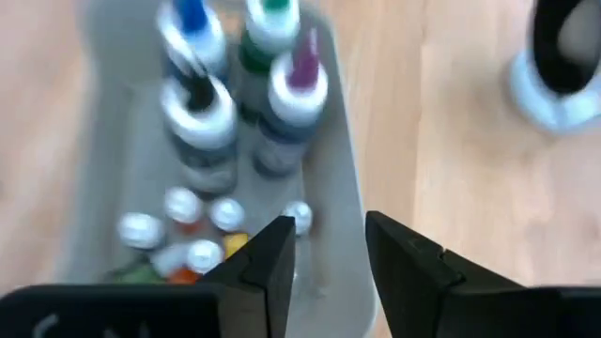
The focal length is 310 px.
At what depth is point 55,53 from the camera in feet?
0.732

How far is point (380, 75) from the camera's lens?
11.11 inches

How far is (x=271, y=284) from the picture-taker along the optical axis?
0.208 feet

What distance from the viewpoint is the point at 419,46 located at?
0.307 metres

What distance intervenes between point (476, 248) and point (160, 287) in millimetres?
260

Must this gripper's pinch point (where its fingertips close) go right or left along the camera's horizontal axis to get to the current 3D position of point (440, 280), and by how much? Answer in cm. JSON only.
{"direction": "right", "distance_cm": 1.7}

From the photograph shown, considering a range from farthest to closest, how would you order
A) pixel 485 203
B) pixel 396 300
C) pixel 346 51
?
pixel 346 51
pixel 485 203
pixel 396 300

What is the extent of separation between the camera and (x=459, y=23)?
0.333 meters

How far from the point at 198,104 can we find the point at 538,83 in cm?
32.7

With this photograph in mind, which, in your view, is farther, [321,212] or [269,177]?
[269,177]

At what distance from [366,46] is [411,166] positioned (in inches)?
4.91

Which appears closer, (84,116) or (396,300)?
(396,300)

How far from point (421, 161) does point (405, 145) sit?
0.019m

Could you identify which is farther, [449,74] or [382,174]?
[449,74]

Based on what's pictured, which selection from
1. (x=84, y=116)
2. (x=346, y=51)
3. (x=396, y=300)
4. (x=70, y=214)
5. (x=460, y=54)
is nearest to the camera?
(x=396, y=300)

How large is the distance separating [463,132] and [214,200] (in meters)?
0.226

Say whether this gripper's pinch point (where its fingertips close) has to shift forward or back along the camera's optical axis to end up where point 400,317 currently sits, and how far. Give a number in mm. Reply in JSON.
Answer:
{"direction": "back", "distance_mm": 30}

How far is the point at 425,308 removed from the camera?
6.6 centimetres

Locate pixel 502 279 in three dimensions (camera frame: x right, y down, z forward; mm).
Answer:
(41, 22, 62)

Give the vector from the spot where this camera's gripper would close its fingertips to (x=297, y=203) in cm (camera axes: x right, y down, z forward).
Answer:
(-1.4, 0.4, 9.7)

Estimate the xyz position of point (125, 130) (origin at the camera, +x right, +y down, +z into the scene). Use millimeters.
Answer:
(-116, -26, 199)

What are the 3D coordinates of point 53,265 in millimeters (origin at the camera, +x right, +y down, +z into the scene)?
(-145, 56, 177)

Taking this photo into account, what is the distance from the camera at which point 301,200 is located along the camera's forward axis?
0.221 m

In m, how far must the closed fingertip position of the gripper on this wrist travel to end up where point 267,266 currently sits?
0.047

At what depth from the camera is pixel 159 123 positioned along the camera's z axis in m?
0.218

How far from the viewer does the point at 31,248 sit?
0.178 m

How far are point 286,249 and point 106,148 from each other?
147 mm
